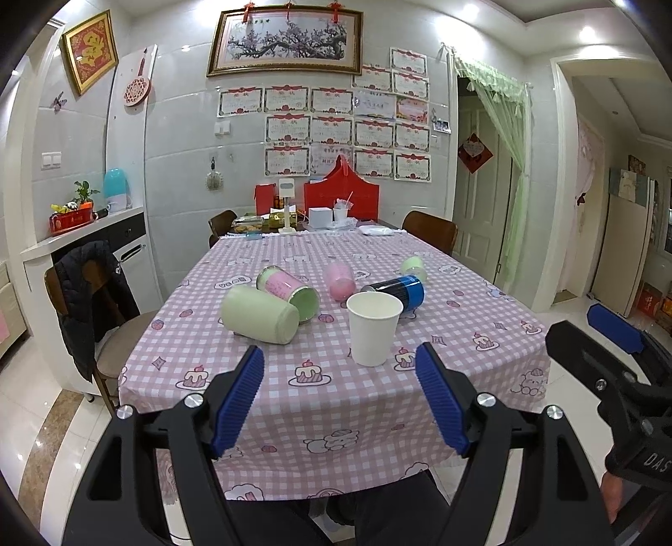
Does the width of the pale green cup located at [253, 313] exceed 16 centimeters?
No
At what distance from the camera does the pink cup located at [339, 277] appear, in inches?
20.1 inches.
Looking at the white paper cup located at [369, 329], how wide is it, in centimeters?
That'd be about 5.8 centimeters.
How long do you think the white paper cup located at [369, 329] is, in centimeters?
Best guess, 10.5 centimeters.
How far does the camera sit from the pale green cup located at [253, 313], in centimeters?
Approximately 35.8 centimeters.
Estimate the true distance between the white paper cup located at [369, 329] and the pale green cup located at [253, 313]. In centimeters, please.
Straight line: 16.8 centimeters.
